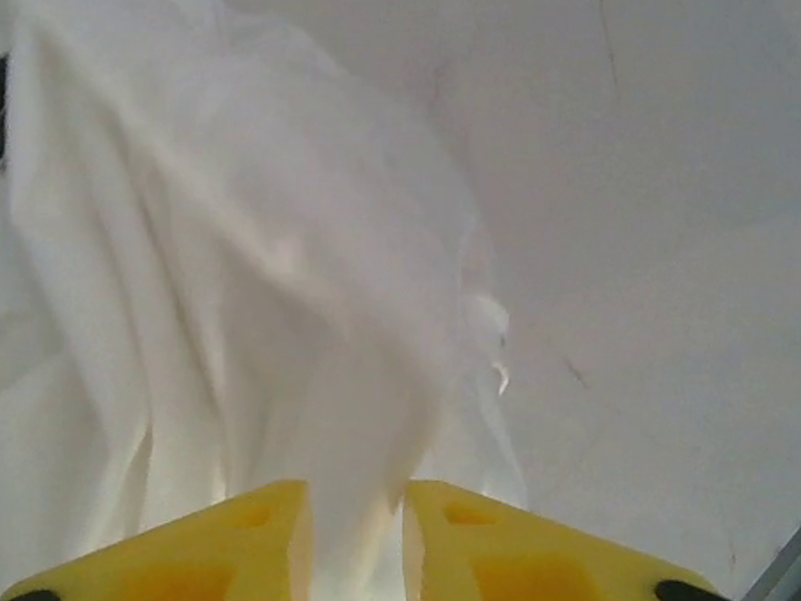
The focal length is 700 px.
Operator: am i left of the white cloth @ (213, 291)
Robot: no
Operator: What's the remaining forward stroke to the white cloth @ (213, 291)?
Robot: 7.3 cm
